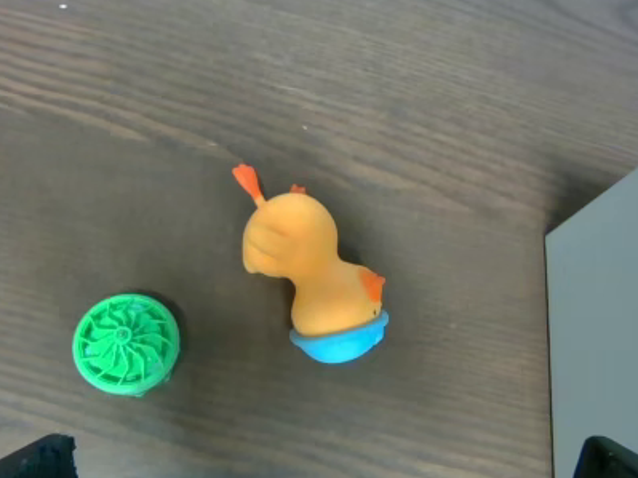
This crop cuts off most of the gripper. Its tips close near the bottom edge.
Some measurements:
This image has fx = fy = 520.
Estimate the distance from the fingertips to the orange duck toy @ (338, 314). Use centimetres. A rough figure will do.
17
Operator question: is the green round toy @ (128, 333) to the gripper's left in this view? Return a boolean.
true
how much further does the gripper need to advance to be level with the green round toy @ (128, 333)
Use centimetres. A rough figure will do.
15
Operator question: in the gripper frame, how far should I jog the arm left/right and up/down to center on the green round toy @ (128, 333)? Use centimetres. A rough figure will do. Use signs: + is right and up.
(-9, -7)
